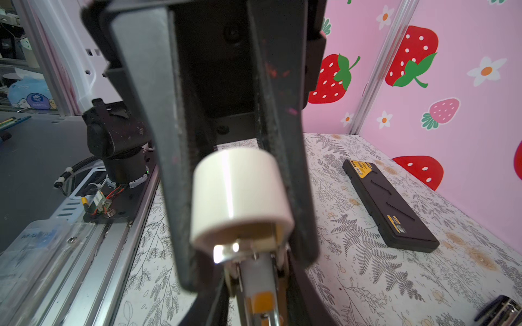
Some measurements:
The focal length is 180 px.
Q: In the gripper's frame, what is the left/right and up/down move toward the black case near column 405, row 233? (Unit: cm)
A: Right 26.9 centimetres / down 17.5 centimetres.
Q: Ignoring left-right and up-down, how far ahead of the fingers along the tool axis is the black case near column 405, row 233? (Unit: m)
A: Around 0.173 metres.
